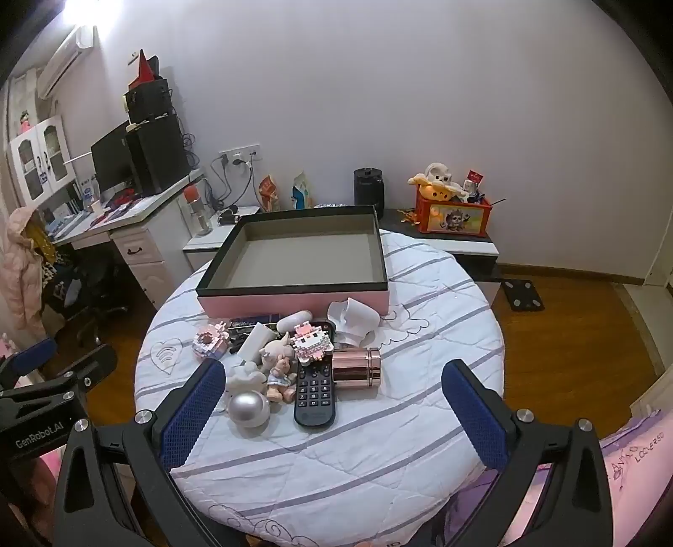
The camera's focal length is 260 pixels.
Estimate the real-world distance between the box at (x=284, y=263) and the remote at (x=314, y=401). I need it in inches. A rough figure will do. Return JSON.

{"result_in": 11}

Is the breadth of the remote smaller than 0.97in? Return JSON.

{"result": false}

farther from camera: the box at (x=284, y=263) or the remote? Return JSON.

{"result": "box"}

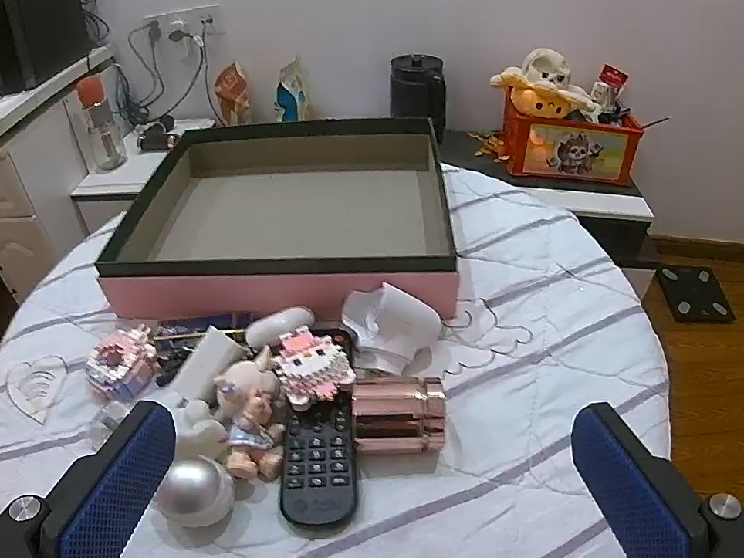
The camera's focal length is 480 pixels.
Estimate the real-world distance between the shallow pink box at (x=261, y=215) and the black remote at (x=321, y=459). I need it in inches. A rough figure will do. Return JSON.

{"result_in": 11}

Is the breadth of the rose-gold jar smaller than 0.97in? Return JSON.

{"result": false}

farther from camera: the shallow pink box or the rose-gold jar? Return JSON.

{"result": "shallow pink box"}

